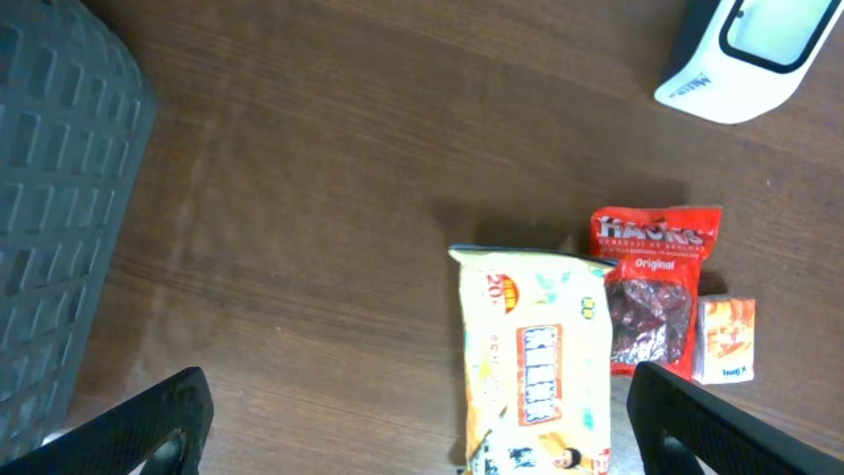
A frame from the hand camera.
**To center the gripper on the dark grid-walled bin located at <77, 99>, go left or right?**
Left.

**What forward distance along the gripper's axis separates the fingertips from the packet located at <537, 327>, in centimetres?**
Approx. 20.8 centimetres.

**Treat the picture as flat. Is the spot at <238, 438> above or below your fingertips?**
Below.

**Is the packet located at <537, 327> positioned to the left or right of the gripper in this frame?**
Right.

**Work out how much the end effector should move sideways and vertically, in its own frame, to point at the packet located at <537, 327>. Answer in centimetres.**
Right: 9.3 centimetres, down: 14.5 centimetres.

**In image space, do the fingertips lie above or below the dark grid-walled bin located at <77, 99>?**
Below.

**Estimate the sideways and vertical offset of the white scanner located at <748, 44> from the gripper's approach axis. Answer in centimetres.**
Right: 25.0 centimetres, up: 6.3 centimetres.

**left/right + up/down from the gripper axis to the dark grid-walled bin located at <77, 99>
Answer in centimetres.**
Left: 19.4 centimetres, up: 3.8 centimetres.

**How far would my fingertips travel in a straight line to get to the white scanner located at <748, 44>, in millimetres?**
Approx. 386 millimetres.

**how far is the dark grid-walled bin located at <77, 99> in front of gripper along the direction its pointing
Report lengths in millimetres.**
Approx. 176 millimetres.

